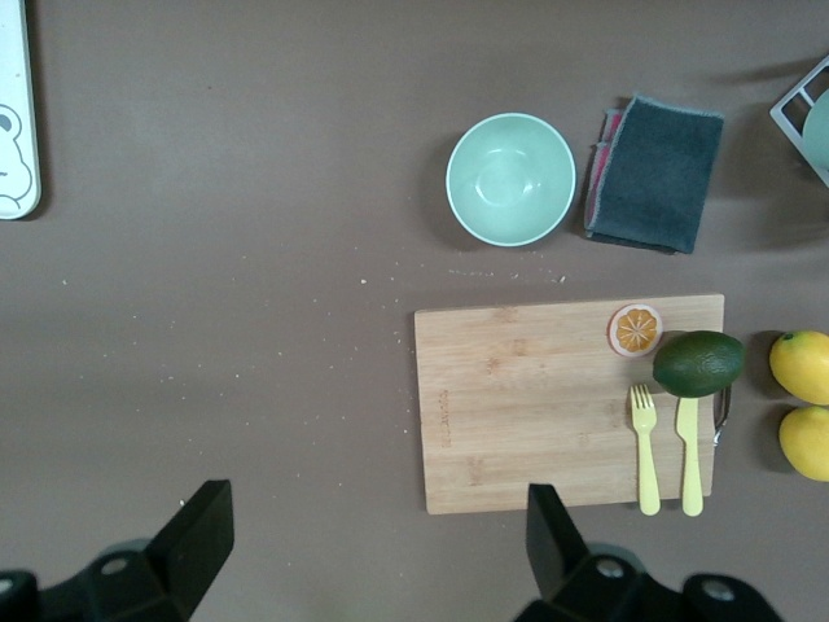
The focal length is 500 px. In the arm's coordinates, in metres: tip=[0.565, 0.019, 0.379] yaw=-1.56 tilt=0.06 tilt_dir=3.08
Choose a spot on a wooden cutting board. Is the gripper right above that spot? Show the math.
Wooden cutting board: at (522, 385)
Spot straight below the gripper: (405, 307)
Error right in the picture ≈ 0.125 m
Error up in the picture ≈ -0.085 m
Picture right, in the arm's axes = (cos(yaw), sin(yaw)) = (cos(-1.56), sin(-1.56)) = (0.011, -1.000)
Picture up, in the arm's axes = (-sin(yaw), cos(yaw)) = (1.000, 0.011)
Move = error right × picture right + error up × picture up = 0.125 × (0.011, -1.000) + (-0.085) × (1.000, 0.011) = (-0.084, -0.126) m
Goal = tip + move = (0.565, 0.019) + (-0.084, -0.126) = (0.481, -0.107) m
Distance to move = √((-0.084)² + (-0.126)²) = 0.151 m
Lined up (within 0.02 m)? 0.151 ≥ 0.02, so no
